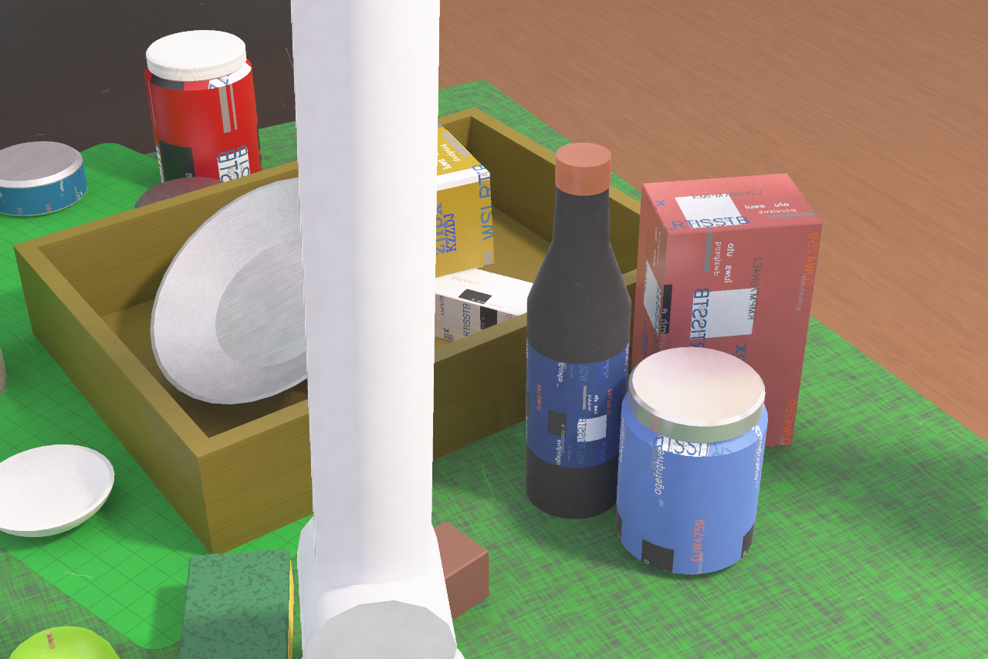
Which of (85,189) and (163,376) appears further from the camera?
(85,189)

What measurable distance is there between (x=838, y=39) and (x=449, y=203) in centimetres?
237.5

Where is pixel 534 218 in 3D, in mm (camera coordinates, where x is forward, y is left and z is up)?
(1134, -33, 91)

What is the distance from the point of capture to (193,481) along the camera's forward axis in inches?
31.57

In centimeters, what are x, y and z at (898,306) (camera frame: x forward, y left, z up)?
(218.7, -63.9, 3.6)

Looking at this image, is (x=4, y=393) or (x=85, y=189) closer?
(x=4, y=393)

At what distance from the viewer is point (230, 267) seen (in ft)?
3.25

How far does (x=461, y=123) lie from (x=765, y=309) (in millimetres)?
403

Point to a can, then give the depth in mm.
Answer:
[40,179], 1159 mm

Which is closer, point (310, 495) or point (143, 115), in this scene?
point (310, 495)

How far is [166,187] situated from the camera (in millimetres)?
1143

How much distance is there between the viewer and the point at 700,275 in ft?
2.71

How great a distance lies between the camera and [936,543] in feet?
2.71

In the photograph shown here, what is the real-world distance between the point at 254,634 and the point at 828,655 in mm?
308

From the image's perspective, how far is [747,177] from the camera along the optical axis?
86.6cm

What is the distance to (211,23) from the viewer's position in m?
1.42

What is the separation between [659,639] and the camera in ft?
2.50

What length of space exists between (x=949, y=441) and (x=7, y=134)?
3.094ft

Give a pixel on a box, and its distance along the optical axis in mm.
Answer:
[730, 278], 829 mm
